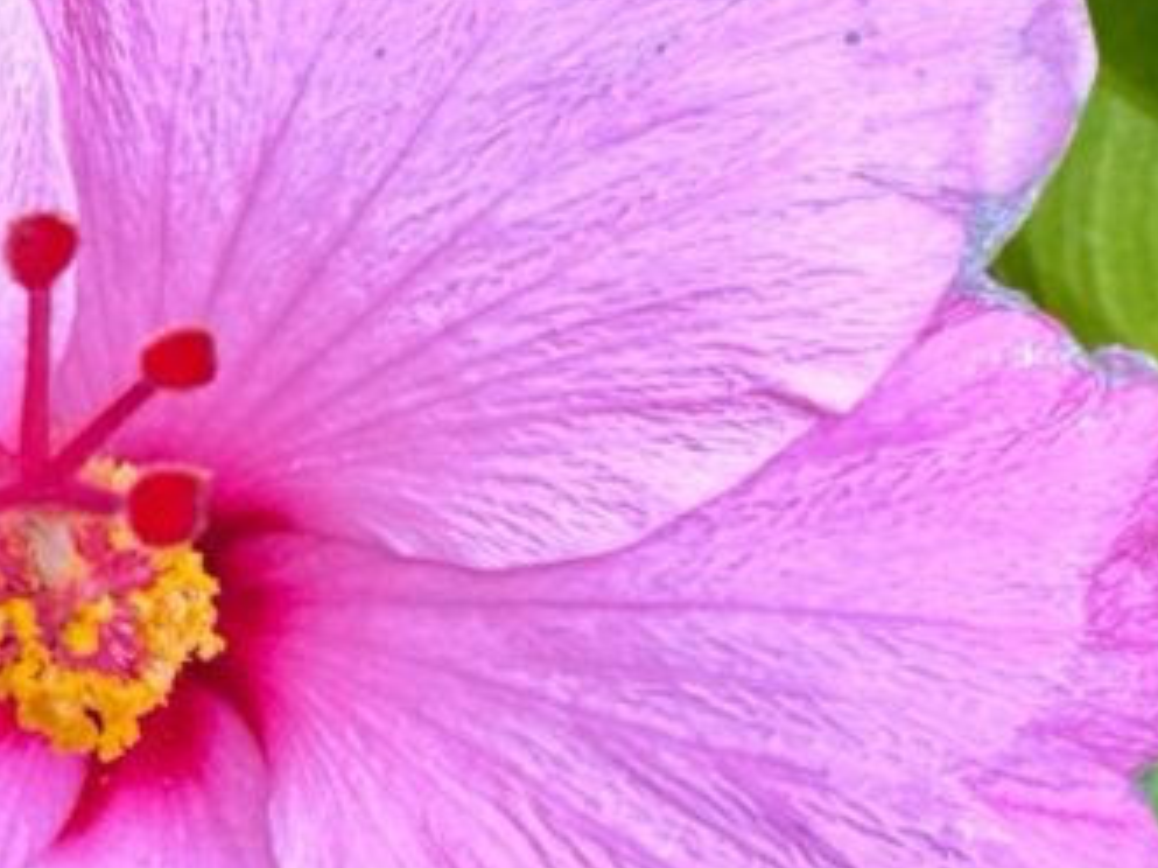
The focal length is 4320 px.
From where this photo was taken, how far away is the flower center? (Unit: inches) Just the number.
Answer:
10.4
